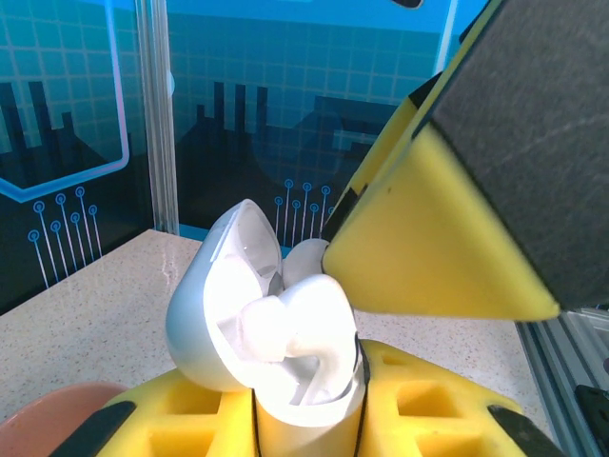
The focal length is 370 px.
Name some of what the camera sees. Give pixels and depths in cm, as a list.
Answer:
- earbud (271, 328): 6.6 cm

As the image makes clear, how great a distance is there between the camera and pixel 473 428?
60mm

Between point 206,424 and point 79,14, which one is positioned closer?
point 206,424

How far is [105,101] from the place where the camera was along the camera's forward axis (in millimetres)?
614

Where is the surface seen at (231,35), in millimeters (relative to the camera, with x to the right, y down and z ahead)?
(-127, -334, 640)

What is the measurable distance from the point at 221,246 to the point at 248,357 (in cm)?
2.4

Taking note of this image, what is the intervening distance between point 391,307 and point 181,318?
0.041 metres

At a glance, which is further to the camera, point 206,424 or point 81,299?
point 81,299

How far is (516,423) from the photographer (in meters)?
0.061

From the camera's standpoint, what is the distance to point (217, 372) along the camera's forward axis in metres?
0.066

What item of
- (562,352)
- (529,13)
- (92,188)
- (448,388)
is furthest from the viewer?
(92,188)

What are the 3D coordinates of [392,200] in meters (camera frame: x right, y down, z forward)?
(0.015, -0.005, 0.062)

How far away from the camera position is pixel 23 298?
1.776 feet

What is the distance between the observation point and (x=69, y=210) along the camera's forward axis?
1.938ft

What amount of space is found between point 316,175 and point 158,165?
12.81 inches

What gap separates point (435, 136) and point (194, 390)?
0.065 m

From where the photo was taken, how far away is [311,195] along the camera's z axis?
0.713 metres

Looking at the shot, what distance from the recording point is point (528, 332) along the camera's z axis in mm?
574
